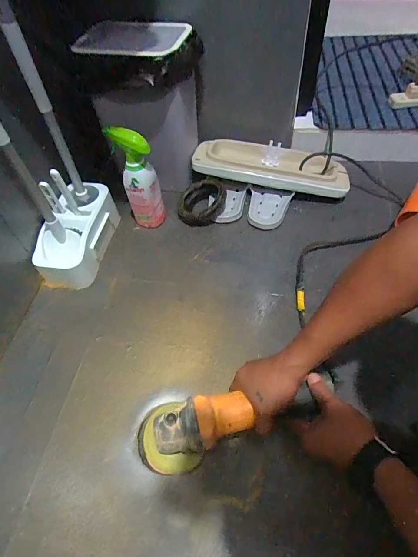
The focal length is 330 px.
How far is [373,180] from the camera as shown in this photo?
77.3 cm

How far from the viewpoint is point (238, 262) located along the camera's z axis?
710 millimetres

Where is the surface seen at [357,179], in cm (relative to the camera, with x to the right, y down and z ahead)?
(34.9, -23.3, 77.1)

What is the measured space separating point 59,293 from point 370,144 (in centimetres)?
80.5

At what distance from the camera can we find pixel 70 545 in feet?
1.465

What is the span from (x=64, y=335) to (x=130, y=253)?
217 mm

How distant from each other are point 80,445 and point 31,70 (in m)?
0.596

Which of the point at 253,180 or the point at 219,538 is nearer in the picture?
the point at 219,538

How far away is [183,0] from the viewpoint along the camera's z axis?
23.62 inches

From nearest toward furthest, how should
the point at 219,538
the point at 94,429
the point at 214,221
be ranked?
the point at 219,538, the point at 94,429, the point at 214,221

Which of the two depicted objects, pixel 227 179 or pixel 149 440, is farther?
pixel 227 179

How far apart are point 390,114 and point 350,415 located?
74.8 centimetres

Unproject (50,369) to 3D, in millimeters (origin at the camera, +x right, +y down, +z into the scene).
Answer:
(-285, 162, 588)

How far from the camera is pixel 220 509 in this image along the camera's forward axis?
460mm

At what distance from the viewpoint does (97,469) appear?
494 mm

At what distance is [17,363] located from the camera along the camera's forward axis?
0.593 m

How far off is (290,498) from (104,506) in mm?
265

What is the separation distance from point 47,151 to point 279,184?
490 mm

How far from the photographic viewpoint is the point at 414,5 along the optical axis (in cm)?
106.8

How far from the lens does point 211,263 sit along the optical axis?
2.323ft

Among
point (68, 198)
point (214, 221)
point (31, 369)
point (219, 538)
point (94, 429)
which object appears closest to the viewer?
point (219, 538)

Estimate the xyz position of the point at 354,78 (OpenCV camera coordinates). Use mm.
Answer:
(389, -534, 878)

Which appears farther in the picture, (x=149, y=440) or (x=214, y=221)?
(x=214, y=221)
